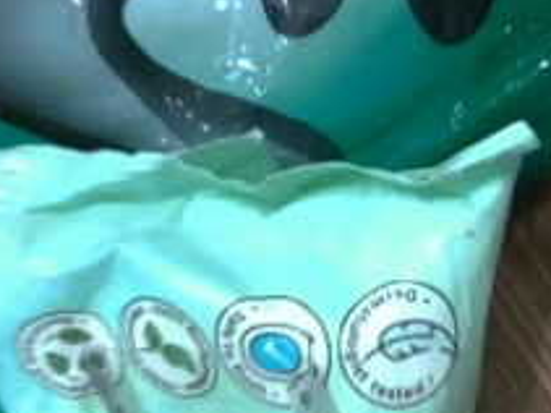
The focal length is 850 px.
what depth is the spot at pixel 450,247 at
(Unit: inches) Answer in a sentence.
The range from the camera to the spot at pixel 450,247 is 3.8 in.
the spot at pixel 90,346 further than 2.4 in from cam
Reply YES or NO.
YES.
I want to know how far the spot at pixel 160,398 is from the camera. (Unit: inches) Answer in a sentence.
The distance from the camera to the spot at pixel 160,398 is 4.4 in.
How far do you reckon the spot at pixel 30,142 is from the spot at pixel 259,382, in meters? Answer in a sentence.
The segment joining the spot at pixel 30,142 and the spot at pixel 259,382 has a length of 0.051 m.
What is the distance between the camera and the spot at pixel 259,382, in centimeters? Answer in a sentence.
The range from the camera to the spot at pixel 259,382 is 10.7 cm.
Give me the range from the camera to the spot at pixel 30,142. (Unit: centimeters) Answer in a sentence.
Measured from the camera, the spot at pixel 30,142 is 13.1 cm away.
